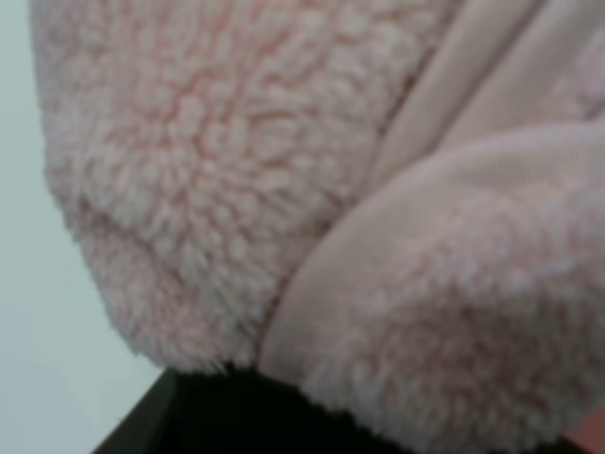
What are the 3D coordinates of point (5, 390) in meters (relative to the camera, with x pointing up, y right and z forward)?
(-0.070, -0.133, 0.255)

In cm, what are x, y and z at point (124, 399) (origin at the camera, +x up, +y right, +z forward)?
(-6.8, -7.4, 23.3)

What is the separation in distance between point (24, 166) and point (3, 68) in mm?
47

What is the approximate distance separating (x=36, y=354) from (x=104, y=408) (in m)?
0.041

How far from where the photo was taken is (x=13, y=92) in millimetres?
256

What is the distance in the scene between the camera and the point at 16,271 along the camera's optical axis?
0.835 feet

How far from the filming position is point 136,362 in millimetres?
231

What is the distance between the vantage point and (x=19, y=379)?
9.93 inches

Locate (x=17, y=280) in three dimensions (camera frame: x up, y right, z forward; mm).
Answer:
(-22, -127, 254)

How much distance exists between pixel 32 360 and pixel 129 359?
50mm

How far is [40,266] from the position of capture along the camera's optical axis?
0.249 metres

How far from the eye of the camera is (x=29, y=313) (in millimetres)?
251

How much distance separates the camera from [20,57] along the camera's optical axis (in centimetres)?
25.5

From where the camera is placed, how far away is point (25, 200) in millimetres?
252

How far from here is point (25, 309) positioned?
9.93 inches
